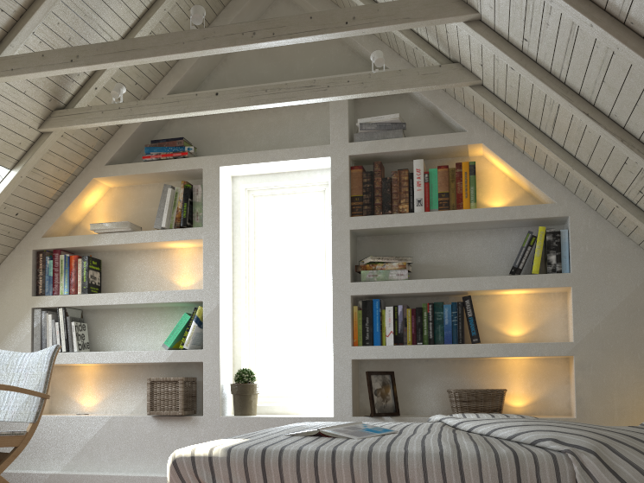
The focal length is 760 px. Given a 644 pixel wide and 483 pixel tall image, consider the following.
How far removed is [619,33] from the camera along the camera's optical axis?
2072 mm

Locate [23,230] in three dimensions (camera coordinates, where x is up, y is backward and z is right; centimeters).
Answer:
(7, -423, -168)

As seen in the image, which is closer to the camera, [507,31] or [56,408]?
[507,31]

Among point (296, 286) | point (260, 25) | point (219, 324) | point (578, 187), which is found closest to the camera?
point (260, 25)

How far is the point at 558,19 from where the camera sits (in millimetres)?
2332

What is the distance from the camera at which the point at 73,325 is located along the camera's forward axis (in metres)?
4.15

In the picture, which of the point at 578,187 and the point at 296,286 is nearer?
the point at 578,187

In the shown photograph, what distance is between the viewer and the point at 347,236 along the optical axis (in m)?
3.87

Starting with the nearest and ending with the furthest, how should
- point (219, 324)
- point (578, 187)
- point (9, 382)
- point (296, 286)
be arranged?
point (9, 382) → point (578, 187) → point (219, 324) → point (296, 286)

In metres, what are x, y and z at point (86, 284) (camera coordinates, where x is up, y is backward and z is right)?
(-0.24, -4.18, -1.32)

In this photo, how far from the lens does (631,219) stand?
3182 millimetres

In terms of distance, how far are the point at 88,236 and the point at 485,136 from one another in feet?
7.12

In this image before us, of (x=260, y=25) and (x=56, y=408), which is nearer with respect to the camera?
(x=260, y=25)

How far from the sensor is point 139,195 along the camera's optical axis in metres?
4.39

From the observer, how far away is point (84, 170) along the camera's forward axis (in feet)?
14.0

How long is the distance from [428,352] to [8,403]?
1.94m

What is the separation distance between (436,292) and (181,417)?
146 cm

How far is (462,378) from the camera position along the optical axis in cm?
382

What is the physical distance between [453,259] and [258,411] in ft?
4.26

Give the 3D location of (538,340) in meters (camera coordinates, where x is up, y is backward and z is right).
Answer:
(-0.49, -3.78, 1.06)

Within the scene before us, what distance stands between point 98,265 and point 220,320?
88 centimetres

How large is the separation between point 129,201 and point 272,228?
0.85m

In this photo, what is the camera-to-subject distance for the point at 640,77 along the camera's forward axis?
2.24 metres
